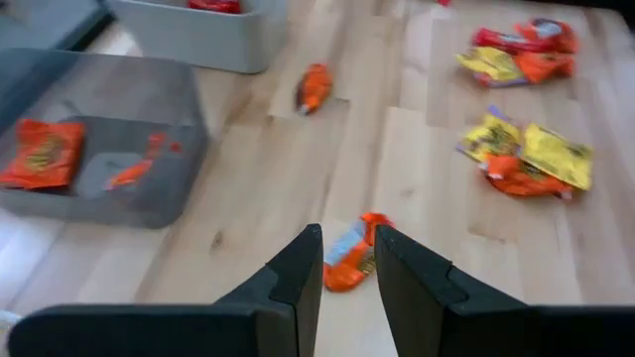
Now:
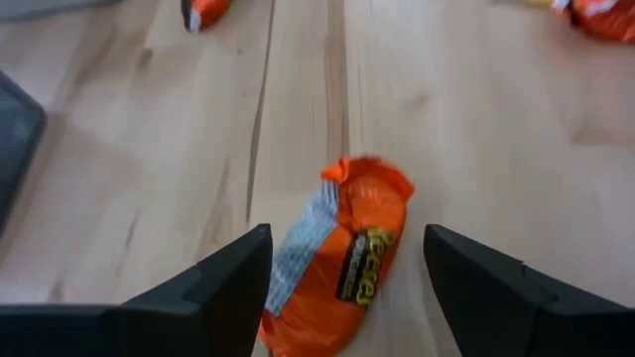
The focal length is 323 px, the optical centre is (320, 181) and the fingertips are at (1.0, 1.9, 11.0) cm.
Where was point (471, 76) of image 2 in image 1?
[436, 187]
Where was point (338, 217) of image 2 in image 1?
[364, 237]
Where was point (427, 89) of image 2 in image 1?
[414, 188]
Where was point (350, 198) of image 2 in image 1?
[370, 230]
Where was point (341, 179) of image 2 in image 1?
[369, 221]
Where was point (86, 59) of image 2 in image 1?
[232, 109]
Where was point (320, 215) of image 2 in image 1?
[356, 233]
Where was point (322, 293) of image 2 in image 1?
[351, 264]
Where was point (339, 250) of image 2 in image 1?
[363, 249]
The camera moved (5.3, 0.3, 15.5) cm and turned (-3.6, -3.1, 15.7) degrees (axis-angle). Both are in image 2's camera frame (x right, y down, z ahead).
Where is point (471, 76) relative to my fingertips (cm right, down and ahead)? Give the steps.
Match in image 1: (436, 187)
Lens distortion: small
Corrected for the turn = (436, 187) rotated by (3.6, 3.1, -15.7) degrees = (451, 132)
Parallax in y = 132 - 76 = 56 px
Pixels from centre = 132 - 181 = -49 px
Depth = (focal length · move down - pixels from centre · move ahead) / parallax = (323 · 0.3 - (-49) · 15.5) / 56 = (96.9 - (-759.5)) / 56 = 856.4 / 56 = 15.3 cm
Right of the camera = (x - centre x) · depth / focal length = (471 - 320) · 15.3 / 323 = 7.2 cm
Down from the camera = (y - centre y) · depth / focal length = (76 - 181) · 15.3 / 323 = -5.0 cm
From the fingertips = (right, down, depth) - fingertips = (7.2, -5.0, 15.3) - (1.0, 1.9, 11.0) = (6.2, -6.9, 4.3) cm
Between the fingers? no
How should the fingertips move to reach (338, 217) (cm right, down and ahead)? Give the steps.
Match in image 1: (364, 237)
Lens distortion: small
Corrected for the turn = (364, 237) rotated by (3.6, 3.1, -15.7) degrees = (392, 201)
Parallax in x = 392 - 338 = 54 px
Pixels from centre = 392 - 320 = 72 px
Depth = (focal length · move right - pixels from centre · move ahead) / parallax = (323 · 5.3 - 72 · 15.5) / 54 = (1711.9 - 1116) / 54 = 595.9 / 54 = 11.0 cm
Right of the camera = (x - centre x) · depth / focal length = (338 - 320) · 11.0 / 323 = 0.6 cm
Down from the camera = (y - centre y) · depth / focal length = (217 - 181) · 11.0 / 323 = 1.2 cm
From the fingertips = (right, down, depth) - fingertips = (0.6, 1.2, 11.0) - (1.0, 1.9, 11.0) = (-0.4, -0.7, 0.0) cm
Between the fingers? yes
